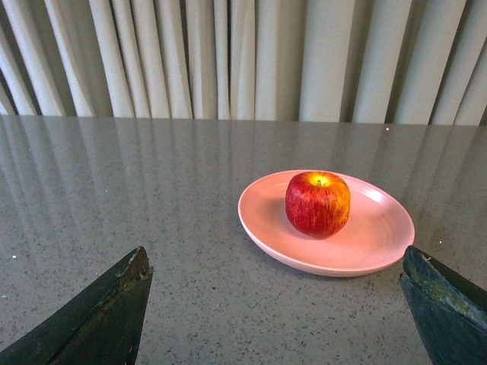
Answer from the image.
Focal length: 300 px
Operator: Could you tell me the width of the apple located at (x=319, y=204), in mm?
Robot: approx. 68mm
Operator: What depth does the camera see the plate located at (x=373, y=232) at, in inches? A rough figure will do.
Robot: approx. 14in
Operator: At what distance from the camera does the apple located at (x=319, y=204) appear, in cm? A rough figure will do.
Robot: approx. 30cm
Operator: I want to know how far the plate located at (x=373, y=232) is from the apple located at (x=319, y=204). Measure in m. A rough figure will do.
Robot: approx. 0.09m
